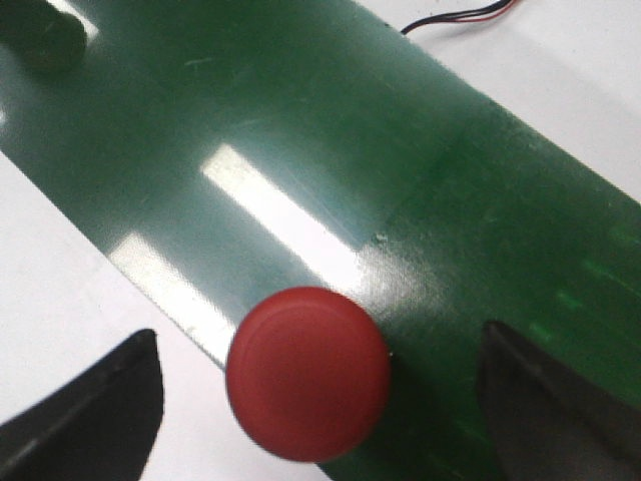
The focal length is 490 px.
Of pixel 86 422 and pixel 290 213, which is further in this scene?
pixel 290 213

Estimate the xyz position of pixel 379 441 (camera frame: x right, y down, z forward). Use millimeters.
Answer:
(22, 75, 176)

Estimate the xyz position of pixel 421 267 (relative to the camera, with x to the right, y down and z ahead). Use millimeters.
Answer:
(39, 14, 186)

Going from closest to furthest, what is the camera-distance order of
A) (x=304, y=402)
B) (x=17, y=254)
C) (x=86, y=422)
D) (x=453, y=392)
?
(x=86, y=422) → (x=304, y=402) → (x=453, y=392) → (x=17, y=254)

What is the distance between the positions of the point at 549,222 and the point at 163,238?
0.15 metres

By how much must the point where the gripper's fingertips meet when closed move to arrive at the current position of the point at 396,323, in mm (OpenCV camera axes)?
(26, 3, 66)

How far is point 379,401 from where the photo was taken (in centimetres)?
12.4

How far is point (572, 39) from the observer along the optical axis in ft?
0.88

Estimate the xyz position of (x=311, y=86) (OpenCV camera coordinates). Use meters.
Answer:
(-0.002, -0.060, 0.207)

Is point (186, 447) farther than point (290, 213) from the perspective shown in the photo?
Yes

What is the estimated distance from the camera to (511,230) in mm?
183

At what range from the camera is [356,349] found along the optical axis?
0.12 m

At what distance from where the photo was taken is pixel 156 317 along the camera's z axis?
0.902ft

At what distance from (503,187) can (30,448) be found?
0.17 metres

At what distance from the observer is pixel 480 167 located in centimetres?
18.9

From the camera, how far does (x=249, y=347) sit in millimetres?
127

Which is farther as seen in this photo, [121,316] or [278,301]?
[121,316]

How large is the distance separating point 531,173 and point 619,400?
120 mm

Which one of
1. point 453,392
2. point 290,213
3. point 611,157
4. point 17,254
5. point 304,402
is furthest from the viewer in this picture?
point 17,254

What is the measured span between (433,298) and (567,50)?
0.17m

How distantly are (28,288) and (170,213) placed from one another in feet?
0.46

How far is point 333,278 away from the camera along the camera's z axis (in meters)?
0.19

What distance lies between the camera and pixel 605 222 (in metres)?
0.18

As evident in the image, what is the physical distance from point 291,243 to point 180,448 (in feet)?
0.45

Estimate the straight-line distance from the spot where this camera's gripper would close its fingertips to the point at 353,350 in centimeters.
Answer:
1.0

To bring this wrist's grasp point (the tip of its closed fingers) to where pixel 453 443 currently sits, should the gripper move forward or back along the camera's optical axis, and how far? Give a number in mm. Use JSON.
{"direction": "forward", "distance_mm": 56}

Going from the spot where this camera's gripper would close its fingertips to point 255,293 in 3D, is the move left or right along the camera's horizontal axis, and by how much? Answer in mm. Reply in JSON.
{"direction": "left", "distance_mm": 27}
